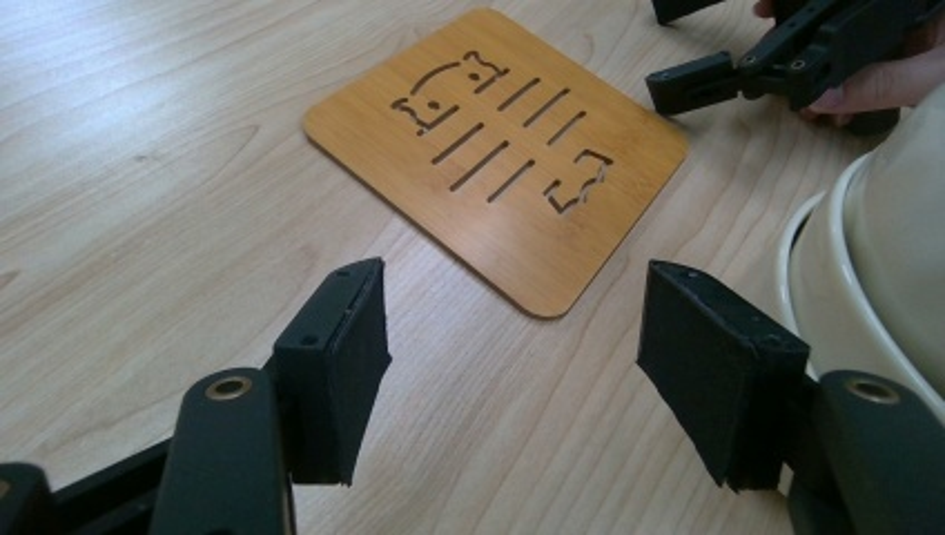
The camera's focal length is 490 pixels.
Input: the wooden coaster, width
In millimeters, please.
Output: 140 millimetres.
